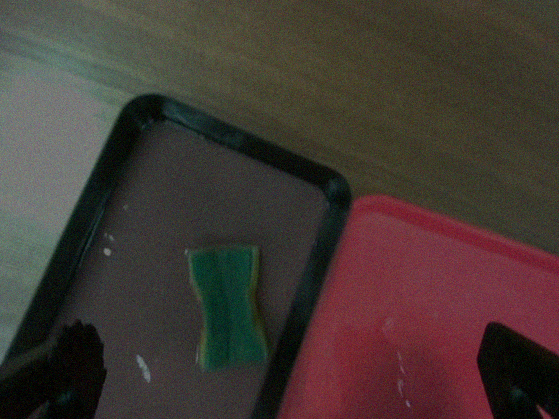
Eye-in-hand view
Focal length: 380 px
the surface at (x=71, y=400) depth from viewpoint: 3.3in
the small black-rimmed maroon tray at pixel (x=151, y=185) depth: 12.2in
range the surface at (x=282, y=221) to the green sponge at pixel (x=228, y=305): 3.3in
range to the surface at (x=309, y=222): 13.0in
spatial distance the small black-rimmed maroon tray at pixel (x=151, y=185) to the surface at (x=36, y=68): 5.2in
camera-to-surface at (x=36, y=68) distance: 12.1in
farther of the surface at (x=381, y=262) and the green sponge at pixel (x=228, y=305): the surface at (x=381, y=262)
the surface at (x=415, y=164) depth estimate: 14.0in
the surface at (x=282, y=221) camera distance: 12.8in
